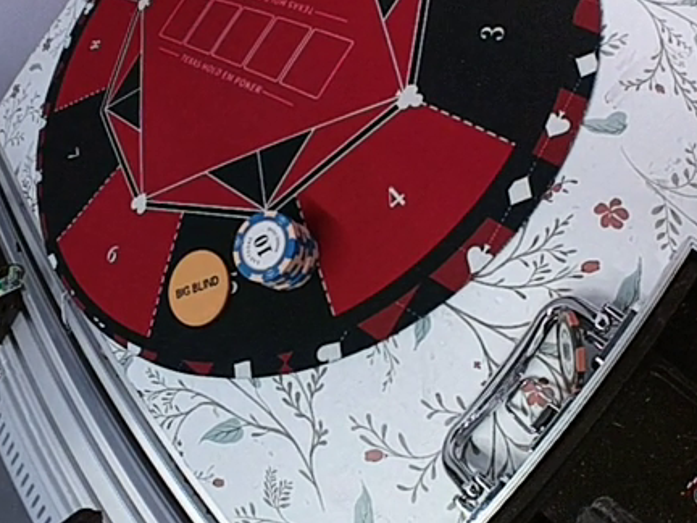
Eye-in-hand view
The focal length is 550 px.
front-most of the point at (202, 217), the point at (489, 96):
The point at (489, 96)
distance from the point at (512, 368) to the point at (489, 96):
14.7 cm
measured depth of the point at (560, 265):
26.0 cm
est. distance the point at (299, 167) to the point at (202, 217):
7.5 cm
dist the point at (670, 102) to the point at (560, 265):
10.9 cm
